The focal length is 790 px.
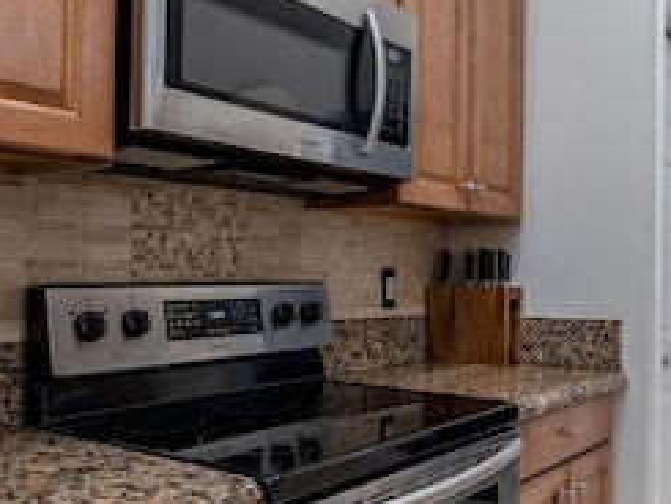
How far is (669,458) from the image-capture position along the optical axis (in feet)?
8.24

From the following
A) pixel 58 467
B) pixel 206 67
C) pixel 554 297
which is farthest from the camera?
pixel 554 297

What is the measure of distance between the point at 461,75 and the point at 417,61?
0.25 metres

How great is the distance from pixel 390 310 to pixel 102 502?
1.43 metres

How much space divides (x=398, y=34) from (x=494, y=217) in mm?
761

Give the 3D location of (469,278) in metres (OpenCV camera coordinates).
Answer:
(0.42, 0.08, 2.42)

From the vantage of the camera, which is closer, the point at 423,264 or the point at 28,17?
the point at 28,17

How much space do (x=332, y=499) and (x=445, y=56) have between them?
129 cm

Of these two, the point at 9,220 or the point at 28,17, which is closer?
the point at 28,17

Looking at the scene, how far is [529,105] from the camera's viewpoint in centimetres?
242

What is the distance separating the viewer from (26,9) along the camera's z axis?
117cm

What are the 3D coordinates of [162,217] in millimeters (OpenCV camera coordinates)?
(-352, -70, 1703)

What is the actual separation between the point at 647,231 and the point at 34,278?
160 cm

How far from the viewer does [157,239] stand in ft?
5.54

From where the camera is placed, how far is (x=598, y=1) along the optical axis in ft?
7.53

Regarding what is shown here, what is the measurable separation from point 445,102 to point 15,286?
1.13 metres

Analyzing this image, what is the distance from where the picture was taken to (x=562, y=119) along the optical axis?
7.70 ft

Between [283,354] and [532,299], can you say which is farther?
[532,299]

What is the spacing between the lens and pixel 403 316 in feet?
7.70

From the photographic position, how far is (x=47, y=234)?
4.92ft

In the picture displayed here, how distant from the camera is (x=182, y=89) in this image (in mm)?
1311

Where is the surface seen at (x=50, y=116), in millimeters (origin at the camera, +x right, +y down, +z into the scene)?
(-408, -196, 1207)

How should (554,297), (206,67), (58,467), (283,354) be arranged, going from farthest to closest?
(554,297) > (283,354) > (206,67) > (58,467)
